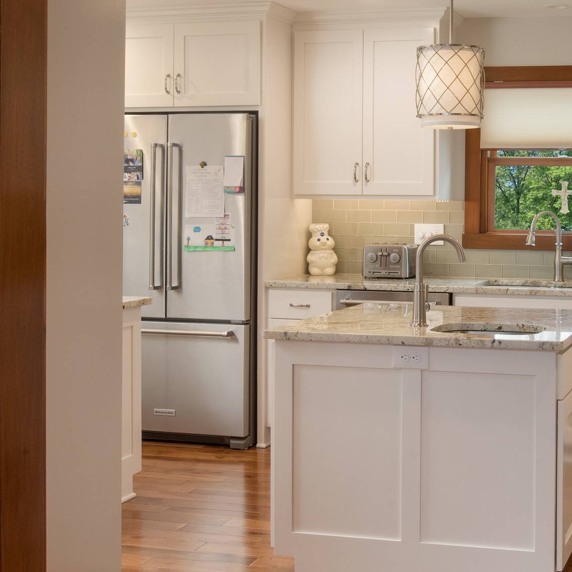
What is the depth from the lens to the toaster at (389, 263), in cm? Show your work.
Edges: (363, 261), (415, 261)
Real size across the line of sight ~ 30.0 cm
Apparent size = 415 - 363 = 52 px
Focal length ~ 1140 px
Distance = focal length * real size / apparent size = 1140 * 30.0 / 52 = 657.7 cm
